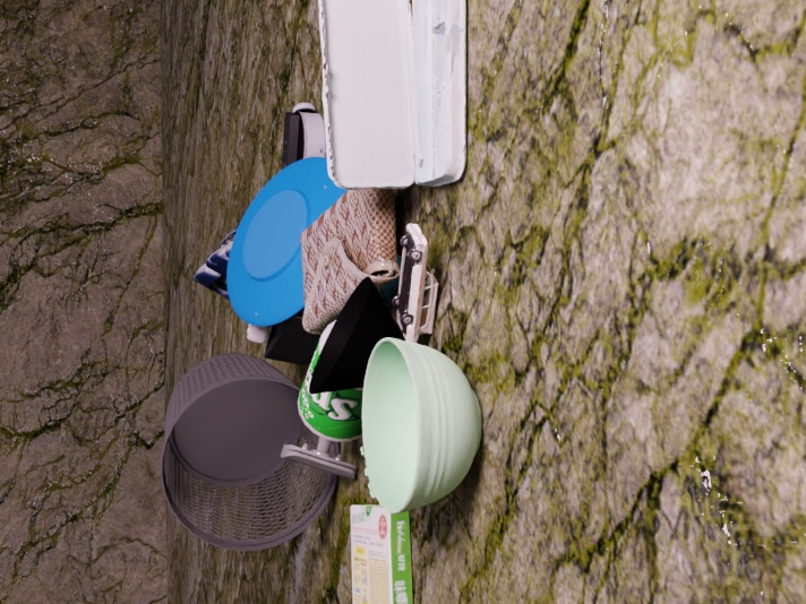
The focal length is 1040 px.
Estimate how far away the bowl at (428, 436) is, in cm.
89.6
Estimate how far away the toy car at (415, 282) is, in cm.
96.8
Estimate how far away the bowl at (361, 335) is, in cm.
98.6
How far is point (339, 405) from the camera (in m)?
1.06
